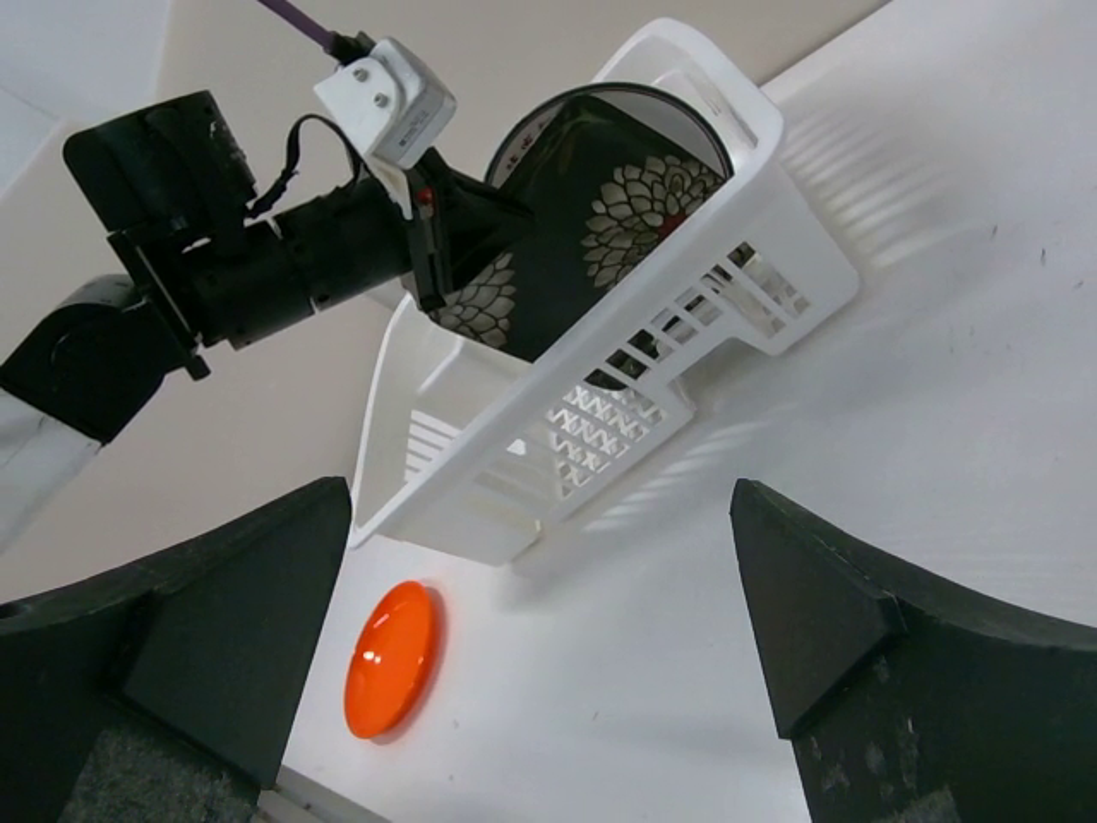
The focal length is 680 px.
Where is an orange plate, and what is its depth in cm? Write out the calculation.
Location: (398, 643)
Edge pixels: (367, 737), (418, 583)
Apparent span = sqrt((418 - 367)**2 + (737 - 583)**2) = 162 px
Actual span ~ 14.7 cm
Distance from the camera = focal length * actual span / apparent span = 680 * 14.7 / 162 = 61.7 cm
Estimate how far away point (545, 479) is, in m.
0.541
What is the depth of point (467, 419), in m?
0.671
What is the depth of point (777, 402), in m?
0.450
